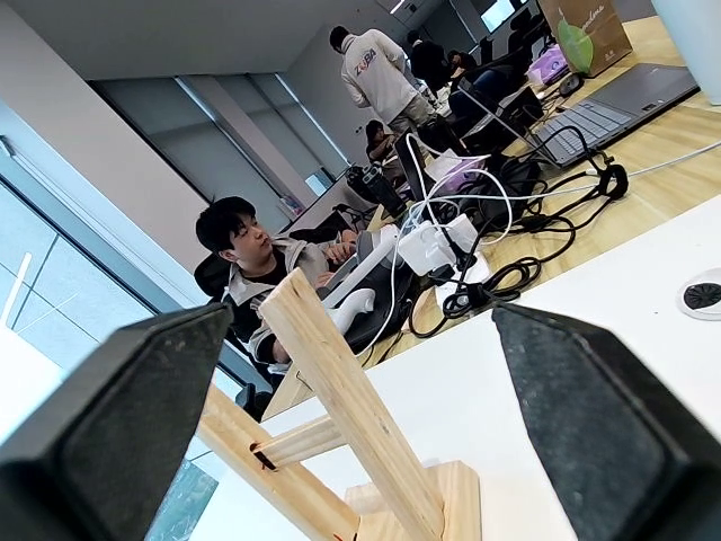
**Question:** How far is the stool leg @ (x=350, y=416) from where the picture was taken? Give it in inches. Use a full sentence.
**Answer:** The stool leg @ (x=350, y=416) appears at a camera distance of 7.7 in.

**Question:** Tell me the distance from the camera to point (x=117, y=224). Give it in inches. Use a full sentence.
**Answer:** The picture puts point (x=117, y=224) at a depth of 59.5 in.

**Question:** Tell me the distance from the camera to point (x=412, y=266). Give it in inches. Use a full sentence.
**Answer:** The distance between the lens and point (x=412, y=266) is 24.6 in.

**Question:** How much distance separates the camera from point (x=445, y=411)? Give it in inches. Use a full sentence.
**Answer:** Judging by eye, point (x=445, y=411) is 14.6 in from the camera.

